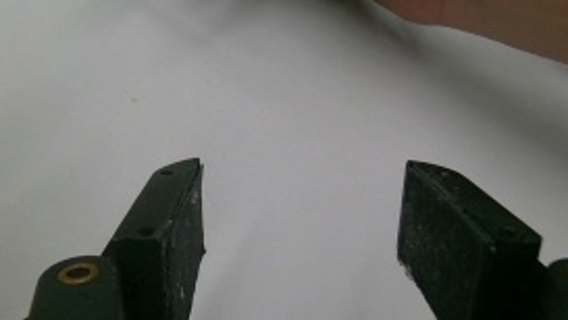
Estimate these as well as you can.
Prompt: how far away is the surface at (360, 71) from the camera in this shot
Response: 271 millimetres.

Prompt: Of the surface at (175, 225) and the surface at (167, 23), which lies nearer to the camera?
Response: The surface at (175, 225).

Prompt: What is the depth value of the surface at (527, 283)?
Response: 75 millimetres.

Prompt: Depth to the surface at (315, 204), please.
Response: 207 millimetres.

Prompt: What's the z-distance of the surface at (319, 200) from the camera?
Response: 209 millimetres.

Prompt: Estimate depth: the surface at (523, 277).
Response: 75 millimetres.

